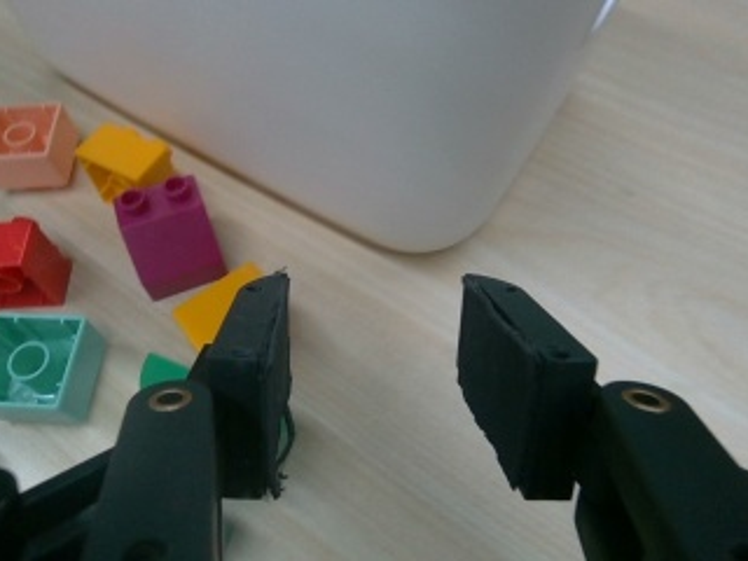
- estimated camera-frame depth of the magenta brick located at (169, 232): 18.5 cm
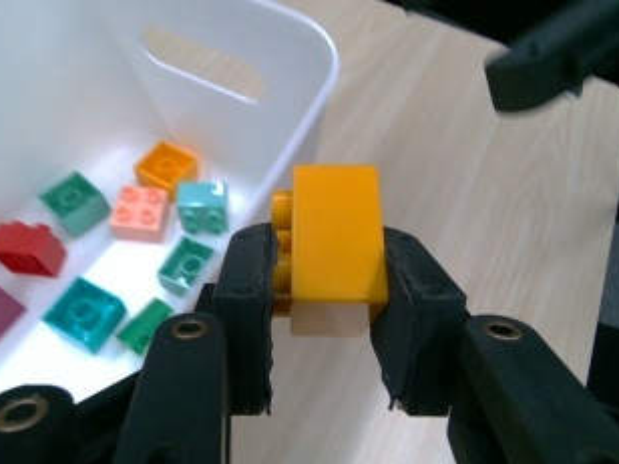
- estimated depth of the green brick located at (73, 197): 29.1 cm
